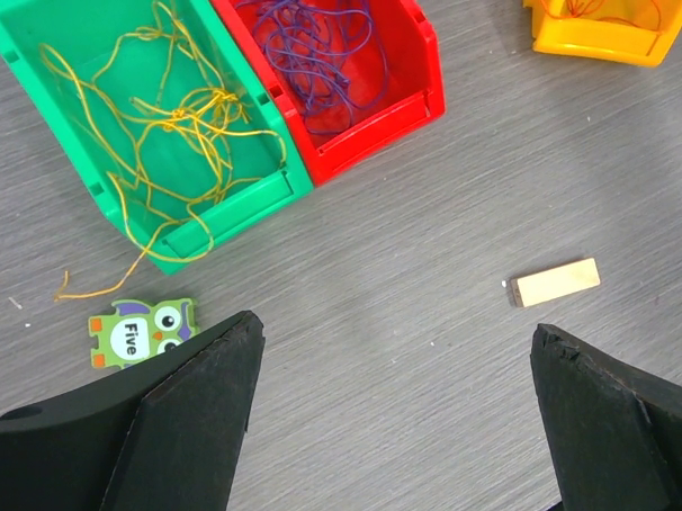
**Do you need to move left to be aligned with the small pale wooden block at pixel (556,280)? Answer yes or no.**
No

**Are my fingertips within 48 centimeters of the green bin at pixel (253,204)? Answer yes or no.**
Yes

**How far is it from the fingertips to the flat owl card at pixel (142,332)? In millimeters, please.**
265 millimeters away.

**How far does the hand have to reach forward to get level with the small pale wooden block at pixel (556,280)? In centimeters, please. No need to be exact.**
The small pale wooden block at pixel (556,280): 18 centimeters.

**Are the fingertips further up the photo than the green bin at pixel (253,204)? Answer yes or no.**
No.

